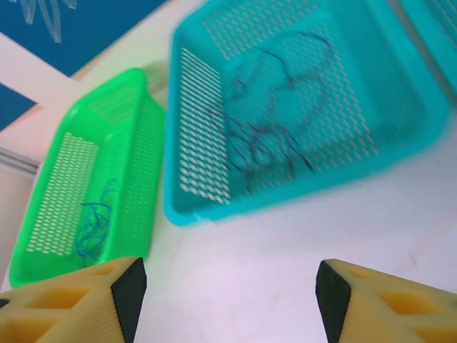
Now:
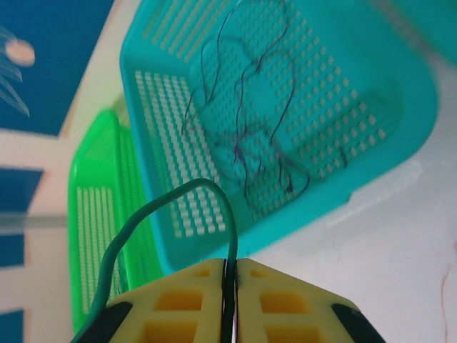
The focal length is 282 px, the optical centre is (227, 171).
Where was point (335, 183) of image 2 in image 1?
[360, 164]
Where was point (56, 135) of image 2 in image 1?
[68, 76]
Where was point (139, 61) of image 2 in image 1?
[190, 40]
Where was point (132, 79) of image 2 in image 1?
[179, 53]
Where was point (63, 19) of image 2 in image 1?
out of view
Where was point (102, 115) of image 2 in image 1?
[132, 71]
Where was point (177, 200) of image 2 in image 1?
[191, 162]
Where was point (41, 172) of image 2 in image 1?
[34, 103]
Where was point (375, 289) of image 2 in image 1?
hidden
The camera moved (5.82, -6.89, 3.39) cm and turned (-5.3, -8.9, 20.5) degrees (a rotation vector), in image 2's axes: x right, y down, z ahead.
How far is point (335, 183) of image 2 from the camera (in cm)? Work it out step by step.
Same point in image 1: (360, 164)
Lens distortion: small
Without the rotation = (360, 164) rotated by (5.3, 8.9, -20.5) degrees = (403, 77)
Shift in y = 77 - 183 = -106 px
Pixels from centre = 77 - 171 = -94 px
Depth = (focal length * move down - pixels from centre * move ahead) / shift = (282 * (-6.89) - (-94) * 3.39) / (-106) = (-1942.98 - (-318.66)) / (-106) = -1624.32 / (-106) = 15.3 cm
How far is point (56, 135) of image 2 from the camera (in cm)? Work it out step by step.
Same point in image 1: (68, 76)
Lens distortion: small
Without the rotation = (68, 76) rotated by (5.3, 8.9, -20.5) degrees = (92, 107)
Shift in x = 92 - 56 = 36 px
Pixels from centre = 92 - 227 = -135 px
Depth = (focal length * move right - pixels from centre * move ahead) / shift = (282 * 5.82 - (-135) * 3.39) / 36 = (1641.24 - (-457.65)) / 36 = 2098.89 / 36 = 58.3 cm
